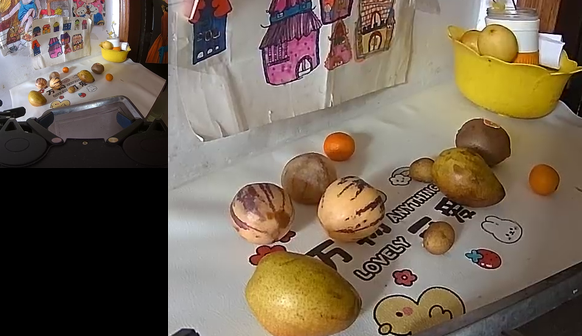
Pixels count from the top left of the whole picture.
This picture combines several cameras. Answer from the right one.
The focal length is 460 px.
### Tell me the distance from the camera to the brown round fruit at [309, 178]. Answer in centimetres. Number only.
39.8

### Checking: how far is the yellow-green mango at [302, 297] from my camera right now in centimetres? Number only.
25.1

### Estimate depth: point [444, 37]. Answer in centimetres. Number only.
71.6

